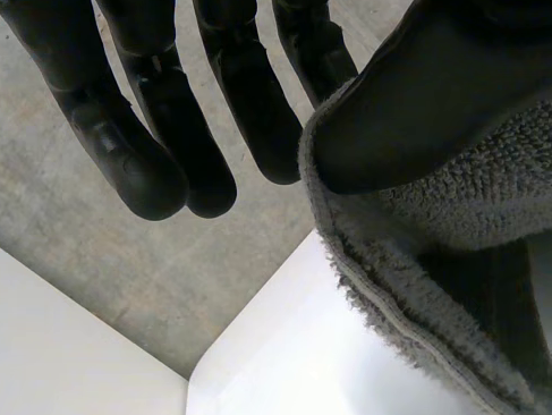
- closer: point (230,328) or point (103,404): point (103,404)
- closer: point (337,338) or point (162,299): point (337,338)
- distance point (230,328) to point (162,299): 11.1 cm
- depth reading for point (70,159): 61.7 cm
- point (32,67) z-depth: 59.3 cm
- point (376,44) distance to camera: 65.3 cm
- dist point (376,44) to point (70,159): 46.4 cm
